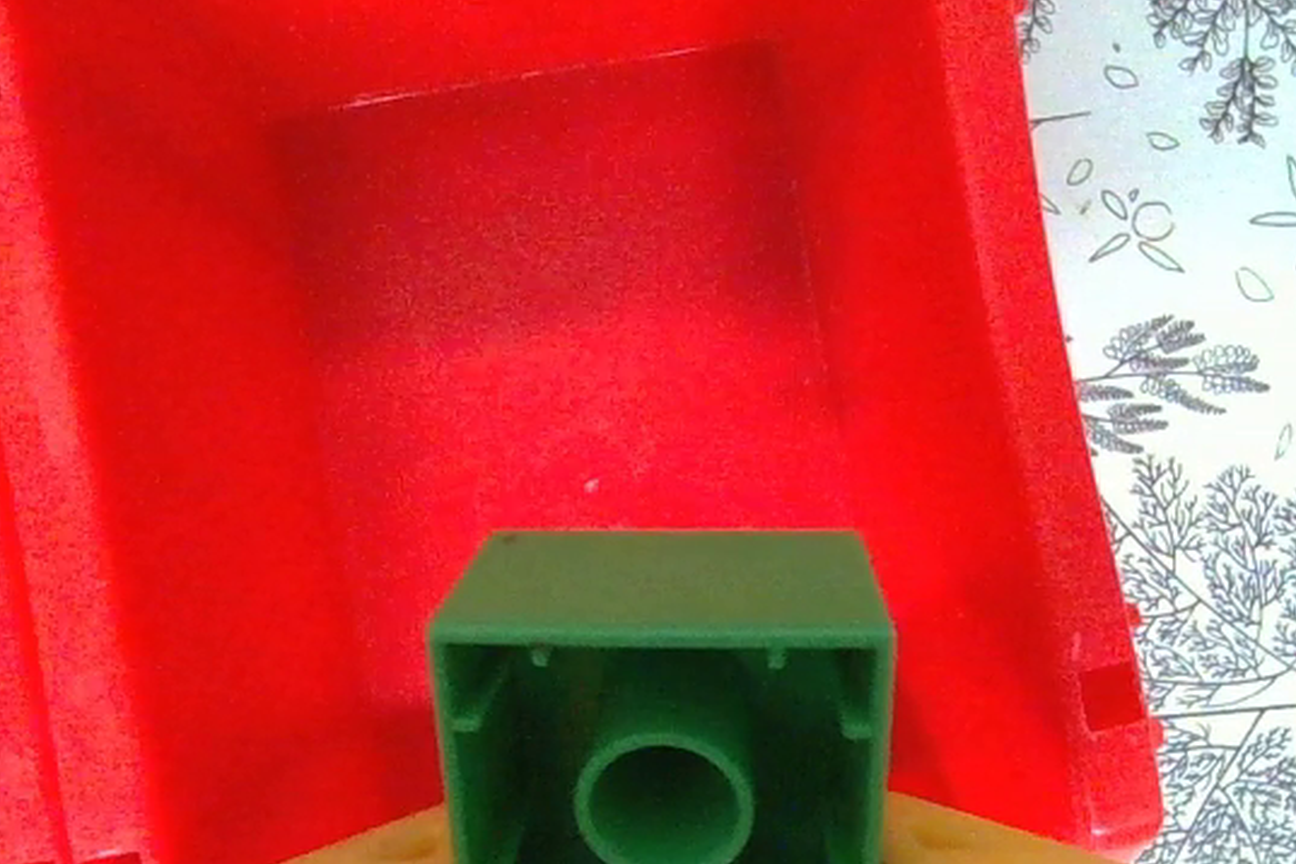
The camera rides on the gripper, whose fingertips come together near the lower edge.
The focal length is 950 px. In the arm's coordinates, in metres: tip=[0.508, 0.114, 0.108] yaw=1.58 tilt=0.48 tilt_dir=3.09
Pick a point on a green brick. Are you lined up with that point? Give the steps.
Green brick: at (657, 701)
Spot straight below the gripper: (675, 841)
Gap right in the image ≈ -0.002 m
Gap up in the image ≈ 0.018 m
Image right, in the arm's axes = (cos(yaw), sin(yaw)) = (cos(1.58), sin(1.58)) = (-0.009, 1.000)
Image up, in the arm's axes = (-sin(yaw), cos(yaw)) = (-1.000, -0.009)
Move = gap right × image right + gap up × image up = -0.002 × (-0.009, 1.000) + 0.018 × (-1.000, -0.009) = (-0.018, -0.002) m
New position = tip + move = (0.508, 0.114) + (-0.018, -0.002) = (0.490, 0.112) m
Distance to move = √((-0.018)² + (-0.002)²) = 0.018 m
Lined up (within 0.02 m)? 0.018 < 0.02, so yes
